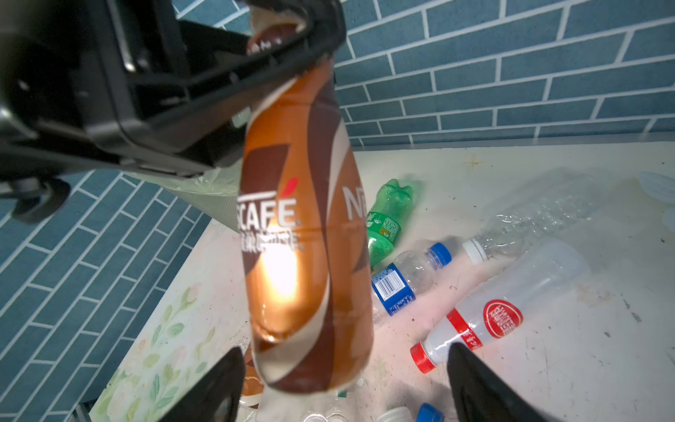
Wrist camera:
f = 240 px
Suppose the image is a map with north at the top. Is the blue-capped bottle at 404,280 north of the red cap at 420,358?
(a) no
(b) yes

(b)

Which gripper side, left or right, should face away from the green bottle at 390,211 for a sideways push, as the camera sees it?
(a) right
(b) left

(b)

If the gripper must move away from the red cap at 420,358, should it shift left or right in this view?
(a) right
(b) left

(b)

